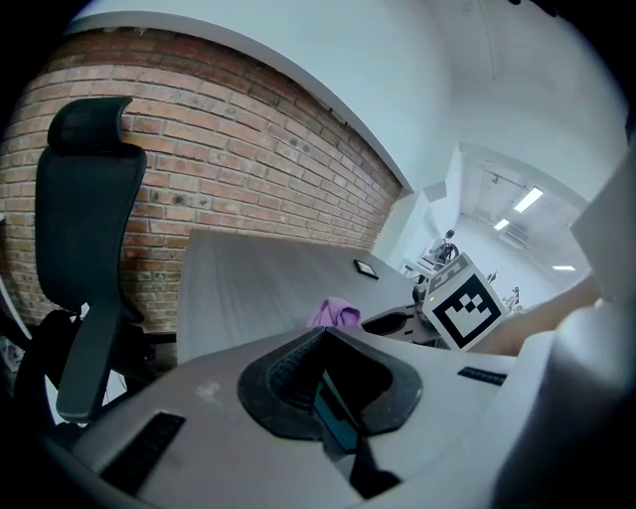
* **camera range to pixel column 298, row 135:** 56 centimeters.
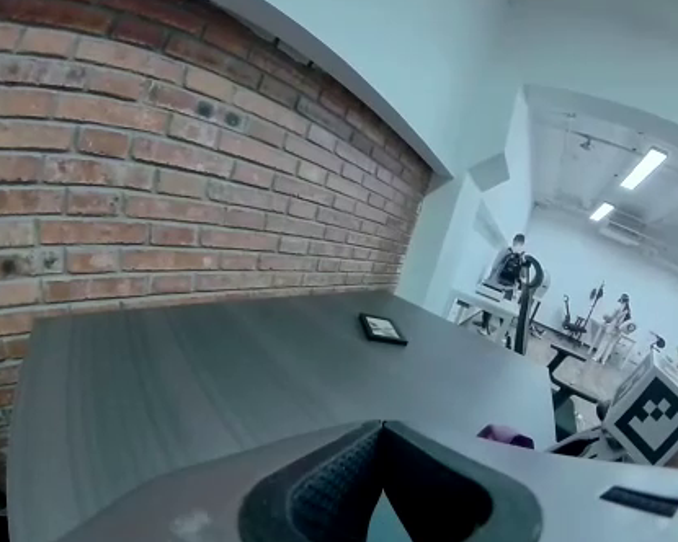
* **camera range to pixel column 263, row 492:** 5 centimeters.
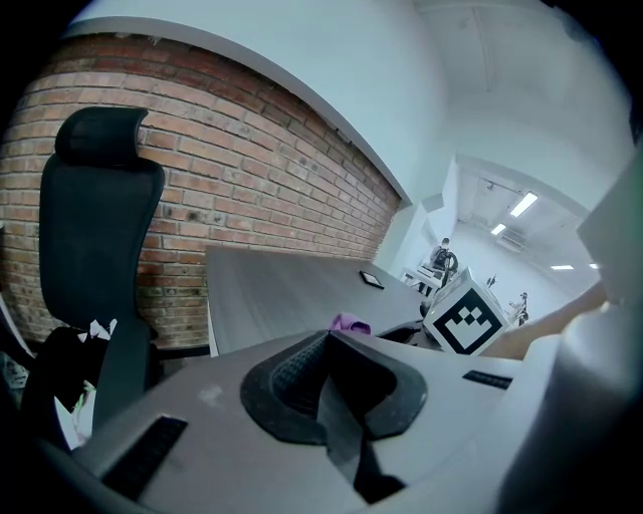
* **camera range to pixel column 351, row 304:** 51 centimeters.
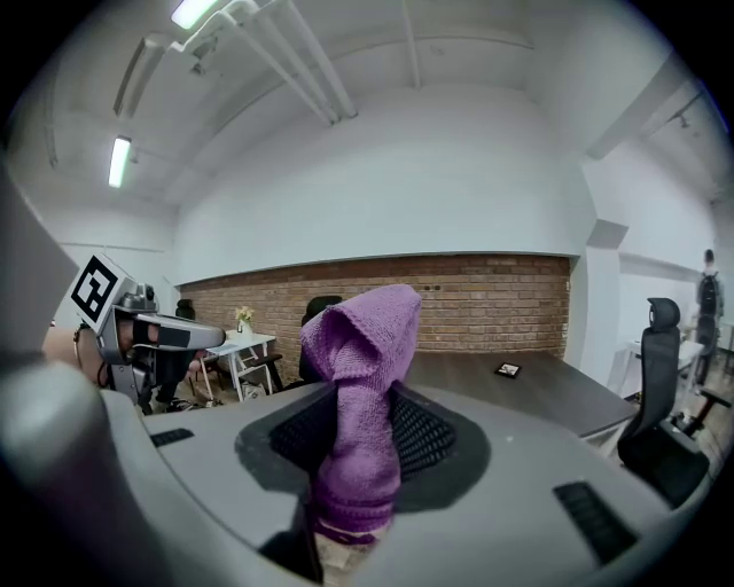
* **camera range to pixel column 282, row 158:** 135 centimeters.
